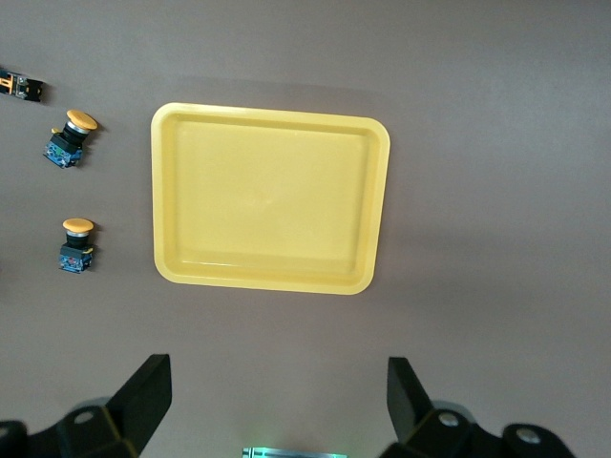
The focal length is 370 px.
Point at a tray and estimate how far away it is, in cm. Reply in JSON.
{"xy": [268, 196], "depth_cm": 56.4}
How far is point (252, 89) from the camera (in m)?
0.53
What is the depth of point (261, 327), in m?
0.62
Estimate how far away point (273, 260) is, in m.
0.59
